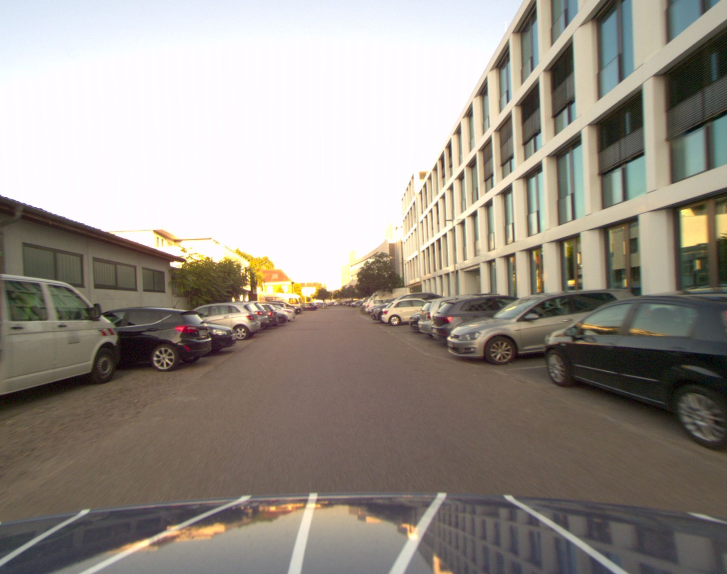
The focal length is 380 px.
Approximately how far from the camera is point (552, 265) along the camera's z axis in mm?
16437

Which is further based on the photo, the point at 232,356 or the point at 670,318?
the point at 232,356

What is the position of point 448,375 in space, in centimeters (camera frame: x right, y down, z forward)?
(172, 189, 831)

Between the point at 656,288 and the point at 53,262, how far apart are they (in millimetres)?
16115

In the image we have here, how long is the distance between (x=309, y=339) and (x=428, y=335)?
16.3 feet

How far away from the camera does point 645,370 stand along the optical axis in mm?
4673

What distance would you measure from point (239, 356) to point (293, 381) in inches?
166

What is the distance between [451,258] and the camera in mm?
32690

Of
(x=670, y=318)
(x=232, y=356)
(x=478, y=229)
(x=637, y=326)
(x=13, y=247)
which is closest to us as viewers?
(x=670, y=318)

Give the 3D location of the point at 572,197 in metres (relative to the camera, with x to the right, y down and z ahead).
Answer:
(7.50, -3.23, 15.34)

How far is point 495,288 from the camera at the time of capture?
24501 millimetres

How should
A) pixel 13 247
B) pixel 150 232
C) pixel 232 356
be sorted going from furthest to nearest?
pixel 150 232 > pixel 232 356 > pixel 13 247

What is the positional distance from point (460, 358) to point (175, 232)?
4675cm

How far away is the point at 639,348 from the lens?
16.2 feet

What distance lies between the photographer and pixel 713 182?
30.8ft

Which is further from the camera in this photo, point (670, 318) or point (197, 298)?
point (197, 298)

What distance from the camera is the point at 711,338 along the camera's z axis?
413 centimetres

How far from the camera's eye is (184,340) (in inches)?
316

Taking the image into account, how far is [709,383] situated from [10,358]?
7.86m

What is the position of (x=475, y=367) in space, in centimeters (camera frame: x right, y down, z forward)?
(250, 189, 917)

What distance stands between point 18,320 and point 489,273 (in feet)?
75.9

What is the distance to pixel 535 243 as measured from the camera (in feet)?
57.9
